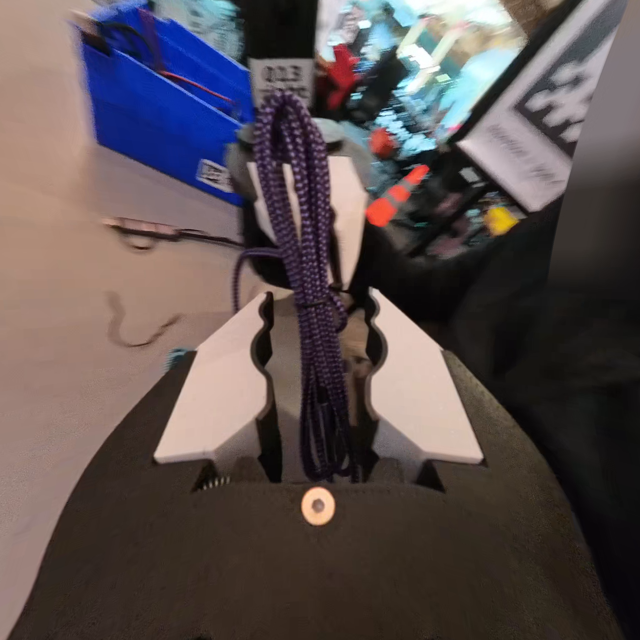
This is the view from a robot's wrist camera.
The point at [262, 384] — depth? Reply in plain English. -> The z-distance from the camera to the point at [262, 384] is 79 mm.
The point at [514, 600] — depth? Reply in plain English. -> The z-distance from the camera to the point at [514, 600] is 39 mm.
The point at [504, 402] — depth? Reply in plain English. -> The z-distance from the camera to the point at [504, 402] is 240 mm.
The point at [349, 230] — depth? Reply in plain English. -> The z-distance from the camera to the point at [349, 230] is 128 mm.
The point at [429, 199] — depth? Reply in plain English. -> The z-distance from the camera to the point at [429, 199] is 2460 mm.
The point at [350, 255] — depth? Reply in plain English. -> The z-distance from the camera to the point at [350, 255] is 123 mm.
